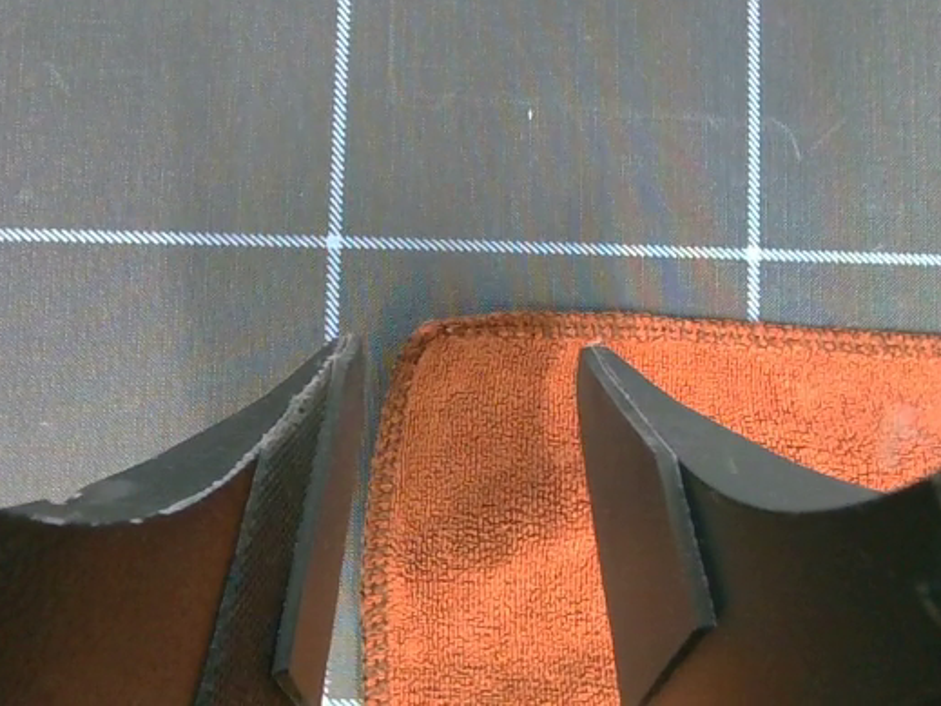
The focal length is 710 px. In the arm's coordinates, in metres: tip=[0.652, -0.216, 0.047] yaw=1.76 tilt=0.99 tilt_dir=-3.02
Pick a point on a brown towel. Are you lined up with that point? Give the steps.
Brown towel: pixel (481, 579)
Spot straight below the gripper: (462, 361)
Gap right in the picture ≈ 0.004 m
Gap up in the picture ≈ -0.052 m
Picture right, in the arm's axes = (cos(yaw), sin(yaw)) = (cos(1.76), sin(1.76)) = (-0.188, 0.982)
Picture up, in the arm's axes = (-sin(yaw), cos(yaw)) = (-0.982, -0.188)
Move = gap right · picture right + gap up · picture up = 0.004 · (-0.188, 0.982) + (-0.052) · (-0.982, -0.188) = (0.050, 0.014) m
Goal = tip + move = (0.652, -0.216) + (0.050, 0.014) = (0.702, -0.202) m
Distance to move = √(0.050² + 0.014²) = 0.052 m
Lined up (within 0.02 m)? 0.052 ≥ 0.02, so no
